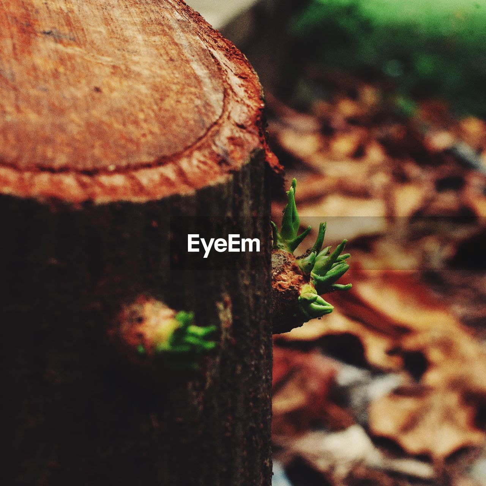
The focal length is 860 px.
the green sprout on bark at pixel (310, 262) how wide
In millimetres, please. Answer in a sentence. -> A gripper closing on the green sprout on bark at pixel (310, 262) needs an opening of about 23 mm.
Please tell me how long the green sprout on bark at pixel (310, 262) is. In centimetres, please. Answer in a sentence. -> At its longest, the green sprout on bark at pixel (310, 262) measures roughly 4 cm.
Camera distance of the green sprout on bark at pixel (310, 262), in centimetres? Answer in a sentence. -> The depth of the green sprout on bark at pixel (310, 262) is 26 cm.
